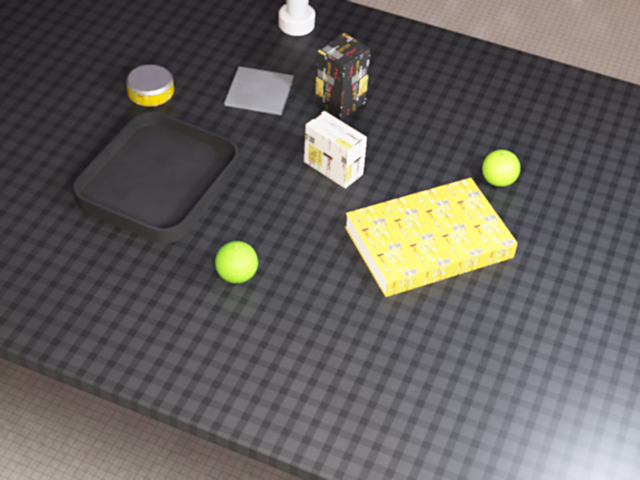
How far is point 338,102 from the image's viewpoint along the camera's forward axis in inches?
79.53

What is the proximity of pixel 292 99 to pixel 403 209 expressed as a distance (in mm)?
363

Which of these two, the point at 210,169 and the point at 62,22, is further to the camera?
the point at 62,22

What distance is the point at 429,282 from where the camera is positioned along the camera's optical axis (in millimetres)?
1796

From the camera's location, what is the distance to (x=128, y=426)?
104.03 inches

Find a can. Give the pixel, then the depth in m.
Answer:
(149,85), 2.038 m

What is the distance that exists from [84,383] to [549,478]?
2.260 feet

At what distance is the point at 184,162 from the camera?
6.410 feet

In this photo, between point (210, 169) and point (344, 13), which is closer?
point (210, 169)

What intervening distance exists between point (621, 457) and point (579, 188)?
1.777ft

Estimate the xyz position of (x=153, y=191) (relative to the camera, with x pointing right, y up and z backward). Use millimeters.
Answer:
(-285, 83, -1904)

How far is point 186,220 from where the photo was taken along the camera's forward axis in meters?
1.825

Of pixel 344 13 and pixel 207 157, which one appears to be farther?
pixel 344 13

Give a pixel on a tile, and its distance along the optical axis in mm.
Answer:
[259, 90], 2085 mm

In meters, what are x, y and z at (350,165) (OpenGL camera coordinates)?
(0.052, 0.127, -1.901)

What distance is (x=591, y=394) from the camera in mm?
1666

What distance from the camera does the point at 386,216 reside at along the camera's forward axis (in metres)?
1.845

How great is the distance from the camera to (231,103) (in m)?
2.057

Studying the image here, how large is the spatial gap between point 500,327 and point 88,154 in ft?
2.561
